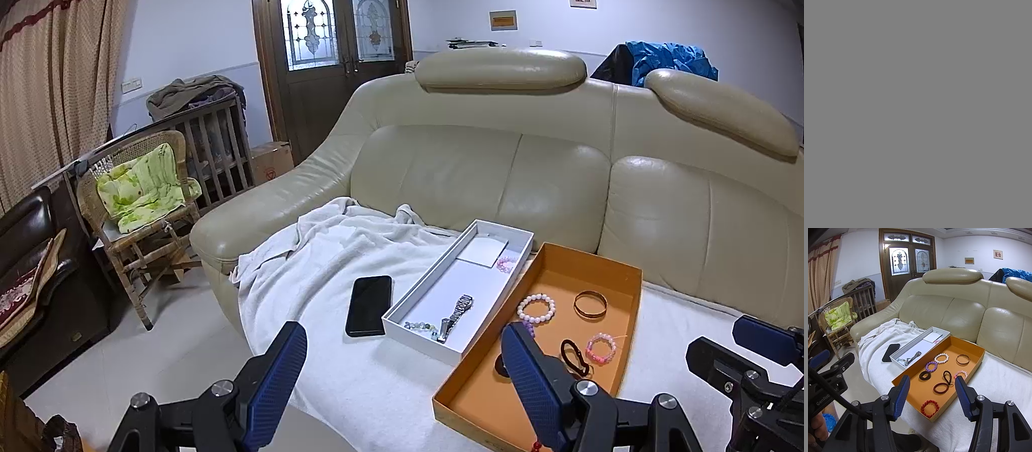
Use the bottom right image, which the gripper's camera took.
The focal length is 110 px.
From the lens, the beige leather sofa at column 964, row 310 is about 59.5 cm away.
Looking at the shallow orange cardboard tray at column 979, row 361 and the point at column 960, row 421, what sits nearer the lens is the point at column 960, row 421.
Between the white fluffy towel at column 990, row 388 and the point at column 893, row 312, the more distant from the lens is the point at column 893, row 312.
Relative to the camera, the point at column 1012, row 322 sits at a depth of 38.4 cm.
